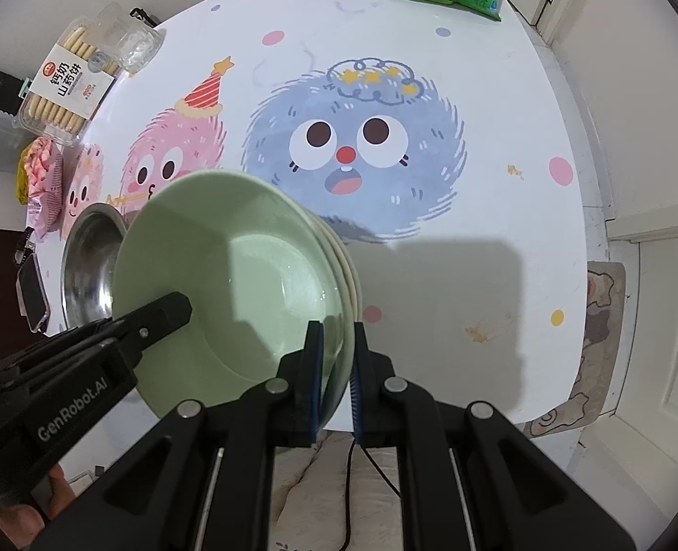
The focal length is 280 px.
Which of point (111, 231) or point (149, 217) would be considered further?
point (111, 231)

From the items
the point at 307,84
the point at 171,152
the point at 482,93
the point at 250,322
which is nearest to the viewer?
the point at 250,322

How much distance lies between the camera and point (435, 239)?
19.0 centimetres

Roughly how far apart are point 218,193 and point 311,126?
130mm

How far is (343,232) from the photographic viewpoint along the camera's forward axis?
0.667 feet

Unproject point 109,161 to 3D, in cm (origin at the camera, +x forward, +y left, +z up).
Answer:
(26.2, 30.7, 14.7)

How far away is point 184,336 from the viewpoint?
14.3 cm

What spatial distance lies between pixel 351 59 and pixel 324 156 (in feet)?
0.334

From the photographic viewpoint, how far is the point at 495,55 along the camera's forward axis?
0.556 ft

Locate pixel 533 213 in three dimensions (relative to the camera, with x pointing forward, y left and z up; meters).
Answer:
(0.174, -0.147, 0.044)

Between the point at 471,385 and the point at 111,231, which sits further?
the point at 111,231

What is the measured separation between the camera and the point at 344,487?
26.9 cm

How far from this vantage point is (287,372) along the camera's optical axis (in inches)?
3.45

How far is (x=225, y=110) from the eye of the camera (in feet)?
0.730

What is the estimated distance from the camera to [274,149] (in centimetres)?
21.3

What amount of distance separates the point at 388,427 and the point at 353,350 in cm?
3.1

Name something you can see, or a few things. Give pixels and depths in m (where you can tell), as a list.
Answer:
- steel bowl (90, 263): 0.239 m
- phone (33, 290)
- pale green bowl (238, 273): 0.150 m

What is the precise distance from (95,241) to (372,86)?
0.326m
